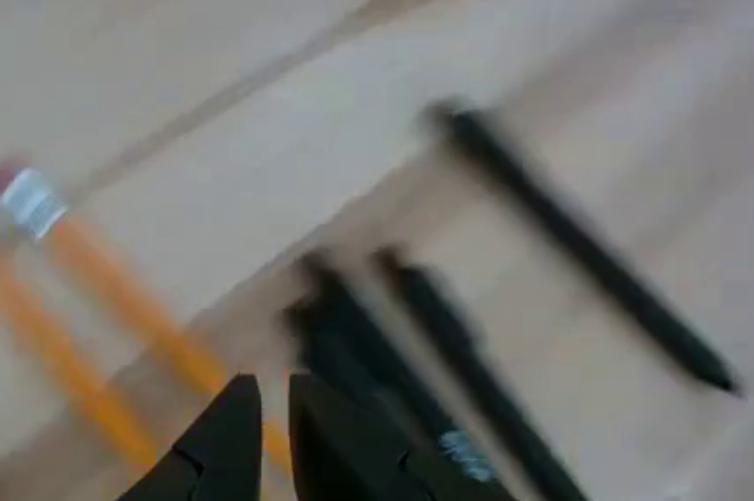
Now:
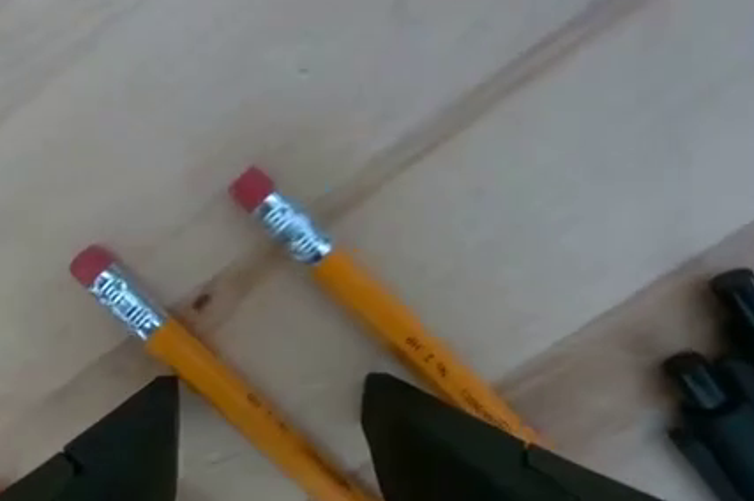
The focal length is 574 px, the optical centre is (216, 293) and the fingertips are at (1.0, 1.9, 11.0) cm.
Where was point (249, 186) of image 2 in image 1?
[4, 168]
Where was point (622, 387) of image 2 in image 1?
[263, 330]
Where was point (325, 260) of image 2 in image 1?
[59, 223]
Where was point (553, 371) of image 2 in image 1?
[217, 319]
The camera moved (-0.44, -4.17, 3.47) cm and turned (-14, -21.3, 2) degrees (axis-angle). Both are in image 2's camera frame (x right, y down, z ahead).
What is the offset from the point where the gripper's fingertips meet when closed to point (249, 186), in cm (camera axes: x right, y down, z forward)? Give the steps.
Match in image 1: (4, 168)
Lens distortion: small
Without the rotation = (4, 168) rotated by (14, 21.3, -2) degrees = (213, 27)
Parallax in y = 27 - 186 = -159 px
Pixels from centre = 27 - 293 = -266 px
Depth = (focal length * move down - pixels from centre * move ahead) / parallax = (574 * (-4.17) - (-266) * 3.47) / (-159) = (-2393.58 - (-923.02)) / (-159) = -1470.56 / (-159) = 9.2 cm
Right of the camera = (x - centre x) * depth / focal length = (249 - 216) * 9.2 / 574 = 0.5 cm
Down from the camera = (y - centre y) * depth / focal length = (186 - 293) * 9.2 / 574 = -1.7 cm
From the fingertips = (right, down, depth) - fingertips = (0.5, -1.7, 9.2) - (1.0, 1.9, 11.0) = (-0.5, -3.6, -1.8) cm
Would closing now pinch that exact spot? no
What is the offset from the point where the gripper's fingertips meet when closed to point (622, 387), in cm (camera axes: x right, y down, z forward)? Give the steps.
Match in image 1: (263, 330)
Lens distortion: small
Without the rotation = (263, 330) rotated by (14, 21.3, -2) degrees = (498, 177)
Parallax in y = 177 - 387 = -210 px
Pixels from centre = 177 - 293 = -116 px
Depth = (focal length * move down - pixels from centre * move ahead) / parallax = (574 * (-4.17) - (-116) * 3.47) / (-210) = (-2393.58 - (-402.52)) / (-210) = -1991.06 / (-210) = 9.5 cm
Right of the camera = (x - centre x) * depth / focal length = (622 - 216) * 9.5 / 574 = 6.7 cm
Down from the camera = (y - centre y) * depth / focal length = (387 - 293) * 9.5 / 574 = 1.6 cm
From the fingertips = (right, down, depth) - fingertips = (6.7, 1.6, 9.5) - (1.0, 1.9, 11.0) = (5.7, -0.3, -1.5) cm
Would closing now pinch that exact spot? no
